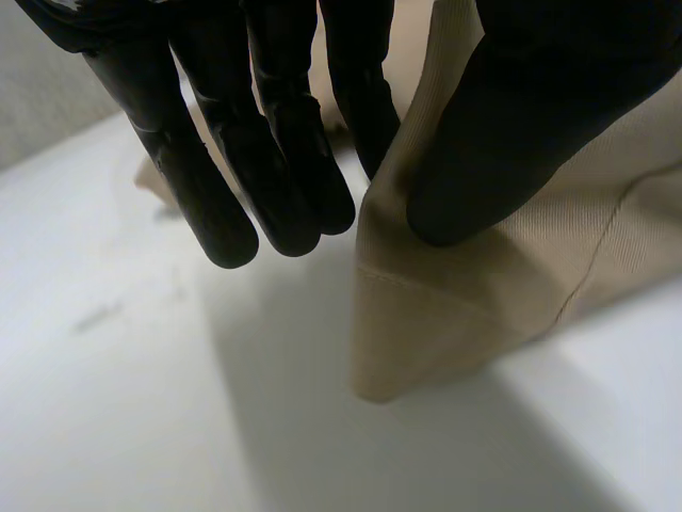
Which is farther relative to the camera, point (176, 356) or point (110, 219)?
point (110, 219)

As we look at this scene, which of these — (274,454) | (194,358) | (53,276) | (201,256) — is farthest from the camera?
(53,276)

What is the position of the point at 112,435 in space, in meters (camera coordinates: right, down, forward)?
(-0.085, 0.066, 0.154)

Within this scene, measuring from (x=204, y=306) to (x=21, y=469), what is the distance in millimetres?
89

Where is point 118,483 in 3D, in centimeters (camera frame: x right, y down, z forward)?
(-7.5, 7.5, 13.9)

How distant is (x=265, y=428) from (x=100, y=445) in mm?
68

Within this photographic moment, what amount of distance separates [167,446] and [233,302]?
2.50 inches

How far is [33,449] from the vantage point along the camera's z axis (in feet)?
0.536

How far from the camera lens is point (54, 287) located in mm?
262

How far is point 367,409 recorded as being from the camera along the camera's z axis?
12.9cm

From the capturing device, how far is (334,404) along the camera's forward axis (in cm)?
13.2

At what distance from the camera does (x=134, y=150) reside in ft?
1.458

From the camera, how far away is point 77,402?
0.571ft

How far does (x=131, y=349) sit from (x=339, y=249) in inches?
4.08

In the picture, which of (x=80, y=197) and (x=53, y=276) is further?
(x=80, y=197)

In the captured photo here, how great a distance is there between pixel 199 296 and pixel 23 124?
0.639 m

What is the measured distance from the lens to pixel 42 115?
24.93 inches

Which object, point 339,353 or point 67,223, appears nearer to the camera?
point 339,353

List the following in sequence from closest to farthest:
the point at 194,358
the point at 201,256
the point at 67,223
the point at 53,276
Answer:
the point at 194,358 → the point at 201,256 → the point at 53,276 → the point at 67,223

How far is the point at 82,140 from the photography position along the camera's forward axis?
1.973ft

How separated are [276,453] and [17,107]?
73.3 cm

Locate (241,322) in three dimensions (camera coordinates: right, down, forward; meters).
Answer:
(-0.042, 0.026, 0.174)

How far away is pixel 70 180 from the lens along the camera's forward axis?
0.450 m
